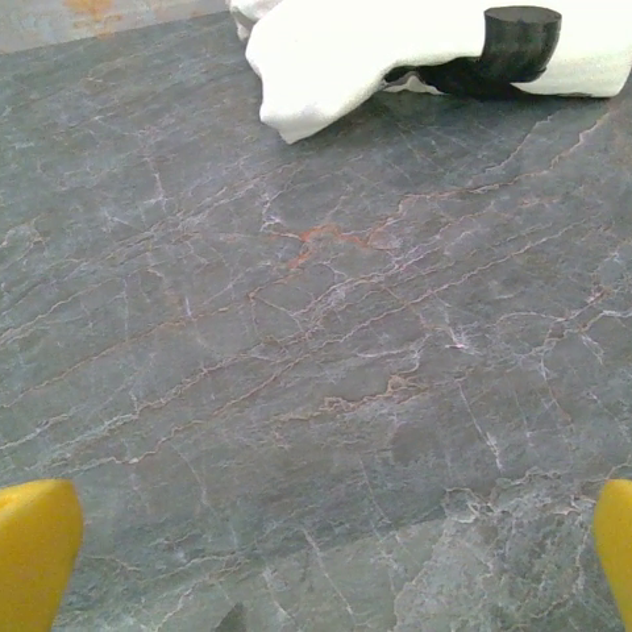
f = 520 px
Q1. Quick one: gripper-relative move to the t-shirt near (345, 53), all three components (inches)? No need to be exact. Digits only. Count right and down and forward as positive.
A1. [0, -3, 8]

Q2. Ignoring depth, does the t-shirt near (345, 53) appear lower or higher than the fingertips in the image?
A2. higher

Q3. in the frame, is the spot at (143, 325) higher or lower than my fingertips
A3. higher

